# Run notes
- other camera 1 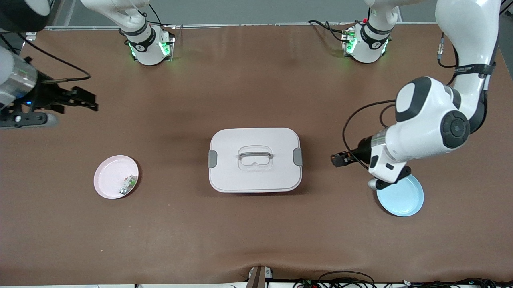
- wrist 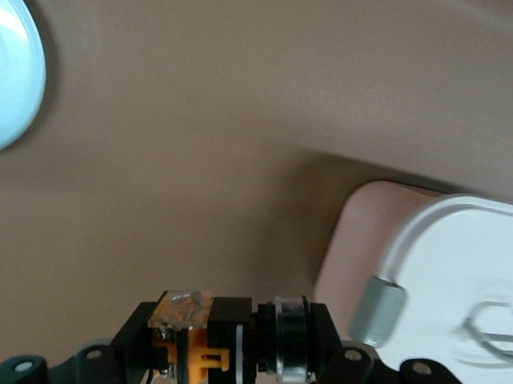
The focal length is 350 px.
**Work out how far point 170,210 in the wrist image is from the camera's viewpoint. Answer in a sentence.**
The camera is 38.9 cm from point 170,210 in the wrist image.

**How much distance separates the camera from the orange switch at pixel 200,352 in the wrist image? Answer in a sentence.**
I'd estimate 12.9 cm.

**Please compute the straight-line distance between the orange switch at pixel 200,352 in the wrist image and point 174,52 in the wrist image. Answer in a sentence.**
They're about 29.6 cm apart.

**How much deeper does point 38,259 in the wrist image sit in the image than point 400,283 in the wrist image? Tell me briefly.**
Estimated 8.1 cm.

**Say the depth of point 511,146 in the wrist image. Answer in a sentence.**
Its depth is about 46.1 cm.

